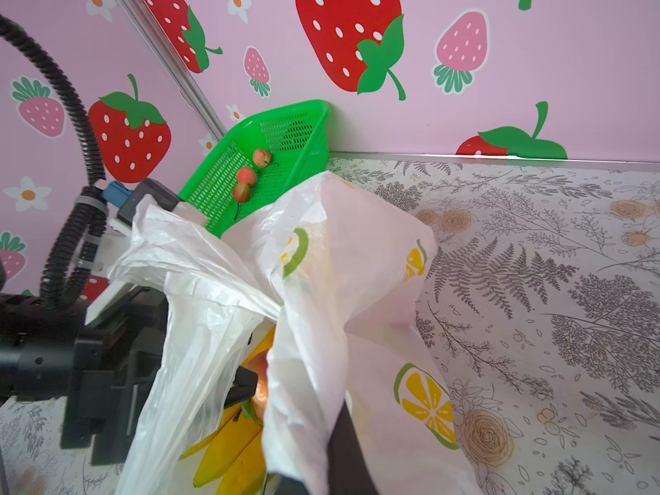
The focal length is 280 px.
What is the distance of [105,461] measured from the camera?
0.149m

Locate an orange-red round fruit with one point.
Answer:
(261, 386)

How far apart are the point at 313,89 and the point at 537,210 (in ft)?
1.411

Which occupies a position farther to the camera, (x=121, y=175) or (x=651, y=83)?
(x=121, y=175)

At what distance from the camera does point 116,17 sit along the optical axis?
0.579m

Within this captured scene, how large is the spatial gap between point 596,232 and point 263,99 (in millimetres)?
628

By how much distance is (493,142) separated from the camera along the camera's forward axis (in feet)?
1.425

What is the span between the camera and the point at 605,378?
241mm

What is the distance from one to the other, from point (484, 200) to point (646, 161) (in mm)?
194

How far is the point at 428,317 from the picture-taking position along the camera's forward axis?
32.4cm

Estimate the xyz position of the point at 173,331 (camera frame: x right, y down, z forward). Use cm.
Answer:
(-8.4, 4.2, 14.9)

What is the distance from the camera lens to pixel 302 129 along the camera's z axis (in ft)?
1.989

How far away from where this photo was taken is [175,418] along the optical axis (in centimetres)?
14.1

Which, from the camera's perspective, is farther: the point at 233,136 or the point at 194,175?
the point at 233,136

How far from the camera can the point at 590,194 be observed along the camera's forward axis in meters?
0.338

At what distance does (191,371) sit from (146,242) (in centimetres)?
7.3

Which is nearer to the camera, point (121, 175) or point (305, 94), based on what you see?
point (305, 94)

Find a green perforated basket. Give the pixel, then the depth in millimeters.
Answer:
(217, 180), 589 millimeters

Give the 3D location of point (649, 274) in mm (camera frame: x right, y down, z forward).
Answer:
(307, 24, 271)
